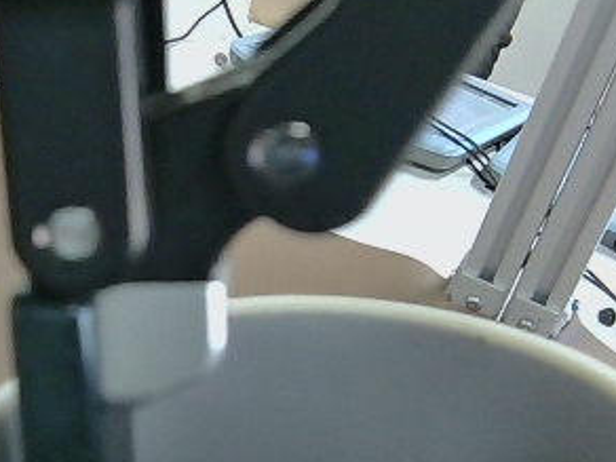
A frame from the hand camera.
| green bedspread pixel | Not in frame. |
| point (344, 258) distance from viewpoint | 62.3 cm. |
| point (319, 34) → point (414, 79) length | 0.9 cm. |
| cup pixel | (401, 427) |
